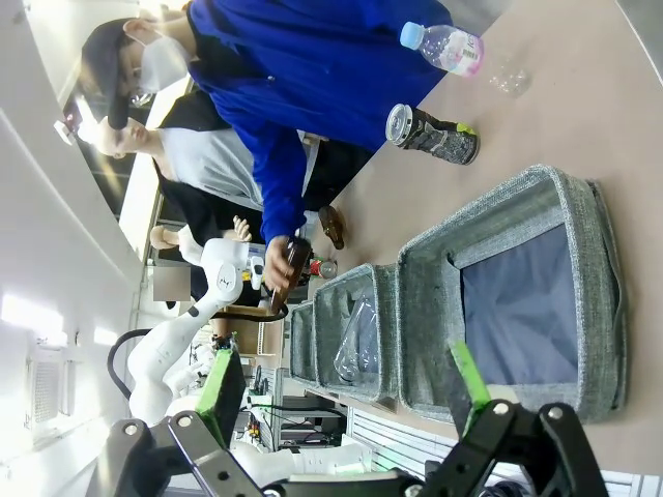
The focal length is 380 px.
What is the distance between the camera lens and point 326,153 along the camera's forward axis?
1325 mm

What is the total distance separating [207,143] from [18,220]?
5.800ft

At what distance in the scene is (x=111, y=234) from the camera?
3.50 metres

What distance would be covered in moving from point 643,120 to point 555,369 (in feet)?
0.85

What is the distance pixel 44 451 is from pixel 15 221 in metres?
1.73

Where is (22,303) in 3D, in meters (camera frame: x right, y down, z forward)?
(-2.087, 0.325, 1.909)

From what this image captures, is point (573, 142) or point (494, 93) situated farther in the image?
point (494, 93)

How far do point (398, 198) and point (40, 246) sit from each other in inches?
103.21

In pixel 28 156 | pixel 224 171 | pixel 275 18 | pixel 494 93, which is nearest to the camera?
pixel 494 93

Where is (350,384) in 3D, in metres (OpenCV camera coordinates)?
(0.039, 0.273, 0.766)

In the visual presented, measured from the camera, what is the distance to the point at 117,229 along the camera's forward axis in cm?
367.7

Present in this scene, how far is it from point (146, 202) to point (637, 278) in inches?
190.34

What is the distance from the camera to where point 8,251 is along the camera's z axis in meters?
1.73

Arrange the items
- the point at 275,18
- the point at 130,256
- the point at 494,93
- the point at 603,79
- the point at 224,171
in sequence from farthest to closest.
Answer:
the point at 130,256
the point at 224,171
the point at 275,18
the point at 494,93
the point at 603,79

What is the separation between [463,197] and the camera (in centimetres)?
52.9

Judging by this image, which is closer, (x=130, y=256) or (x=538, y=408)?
(x=538, y=408)

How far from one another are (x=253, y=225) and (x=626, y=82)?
1212 millimetres

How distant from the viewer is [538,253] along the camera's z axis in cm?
36.8

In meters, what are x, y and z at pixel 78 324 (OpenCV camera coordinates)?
(-2.287, 0.622, 2.818)

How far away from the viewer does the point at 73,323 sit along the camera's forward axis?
270.2cm

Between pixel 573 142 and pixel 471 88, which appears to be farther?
pixel 471 88

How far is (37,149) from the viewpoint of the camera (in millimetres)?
1903

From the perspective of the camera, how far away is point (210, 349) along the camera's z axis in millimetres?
2506
